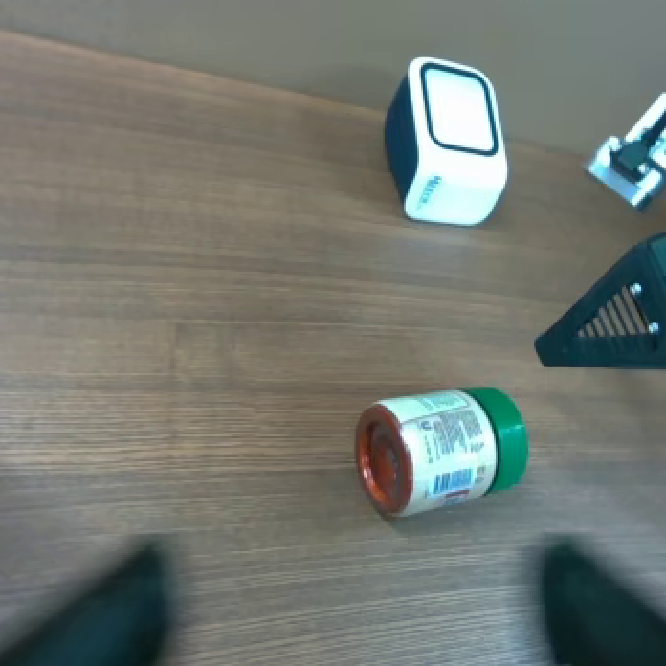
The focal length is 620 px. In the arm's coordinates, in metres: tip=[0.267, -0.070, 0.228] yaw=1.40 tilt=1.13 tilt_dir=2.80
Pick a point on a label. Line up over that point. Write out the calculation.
Label: pixel (448, 439)
Spot straight below the gripper: below the picture
Gap right in the picture ≈ 0.114 m
Gap up in the picture ≈ 0.132 m
Picture right, in the arm's axes = (cos(yaw), sin(yaw)) = (cos(1.40), sin(1.40)) = (0.170, 0.985)
Picture up, in the arm's axes = (-sin(yaw), cos(yaw)) = (-0.985, 0.170)
Move = gap right × picture right + gap up × picture up = 0.114 × (0.170, 0.985) + 0.132 × (-0.985, 0.170) = (-0.111, 0.135) m
Goal = tip + move = (0.267, -0.070) + (-0.111, 0.135) = (0.156, 0.065) m
Length of the move = √((-0.111)² + 0.135²) = 0.175 m
Already lined up (within 0.02 m)? 0.175 ≥ 0.02, so no
